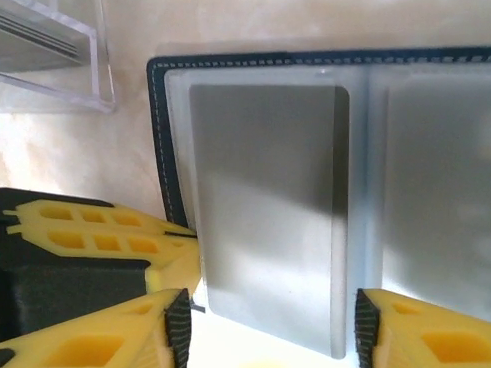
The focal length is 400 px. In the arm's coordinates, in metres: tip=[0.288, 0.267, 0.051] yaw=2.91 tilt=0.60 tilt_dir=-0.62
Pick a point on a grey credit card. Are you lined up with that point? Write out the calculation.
Grey credit card: pixel (266, 205)
Going straight down, the gripper lands at: (324, 258)
Gap right in the picture ≈ -0.020 m
Gap up in the picture ≈ 0.014 m
Picture right, in the arm's axes = (cos(yaw), sin(yaw)) = (cos(2.91), sin(2.91)) = (-0.973, 0.230)
Picture up, in the arm's axes = (-sin(yaw), cos(yaw)) = (-0.230, -0.973)
Move = gap right × picture right + gap up × picture up = -0.020 × (-0.973, 0.230) + 0.014 × (-0.230, -0.973) = (0.016, -0.018) m
New position = tip + move = (0.288, 0.267) + (0.016, -0.018) = (0.304, 0.249) m
Length of the move = √(0.016² + (-0.018)²) = 0.024 m
Lined up (within 0.02 m)? 0.024 ≥ 0.02, so no
